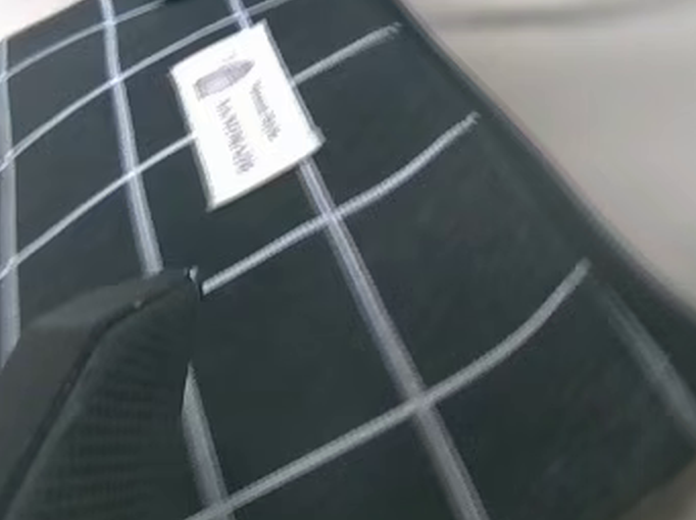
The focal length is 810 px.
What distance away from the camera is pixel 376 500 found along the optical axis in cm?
12.0

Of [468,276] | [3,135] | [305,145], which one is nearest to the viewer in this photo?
[468,276]

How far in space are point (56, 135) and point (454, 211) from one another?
0.114m

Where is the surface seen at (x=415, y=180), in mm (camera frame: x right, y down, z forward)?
(13, -15, 149)

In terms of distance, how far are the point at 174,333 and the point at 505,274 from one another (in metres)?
0.058

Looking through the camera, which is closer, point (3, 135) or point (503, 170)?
point (503, 170)

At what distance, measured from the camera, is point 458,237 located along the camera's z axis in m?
0.138

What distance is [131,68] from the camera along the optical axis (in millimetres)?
210

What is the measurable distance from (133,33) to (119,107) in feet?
0.099

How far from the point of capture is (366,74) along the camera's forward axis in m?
0.171

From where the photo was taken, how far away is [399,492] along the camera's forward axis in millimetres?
119

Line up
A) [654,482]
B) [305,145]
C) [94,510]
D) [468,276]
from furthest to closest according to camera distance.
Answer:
[305,145], [468,276], [654,482], [94,510]

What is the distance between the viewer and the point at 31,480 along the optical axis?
0.063 metres

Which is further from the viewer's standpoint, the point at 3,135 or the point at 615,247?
the point at 3,135

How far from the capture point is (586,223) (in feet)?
0.423

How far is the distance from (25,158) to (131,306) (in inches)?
5.48

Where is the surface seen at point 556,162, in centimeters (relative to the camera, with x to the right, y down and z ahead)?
(4.0, -1.9, 15.3)

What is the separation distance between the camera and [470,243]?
13.6cm

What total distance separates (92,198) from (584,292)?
114 millimetres

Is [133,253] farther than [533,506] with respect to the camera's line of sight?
Yes

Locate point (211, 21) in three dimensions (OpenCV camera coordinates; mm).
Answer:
(-34, -61, 208)

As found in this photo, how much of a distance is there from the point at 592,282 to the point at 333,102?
0.239ft

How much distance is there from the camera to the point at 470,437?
0.119 m
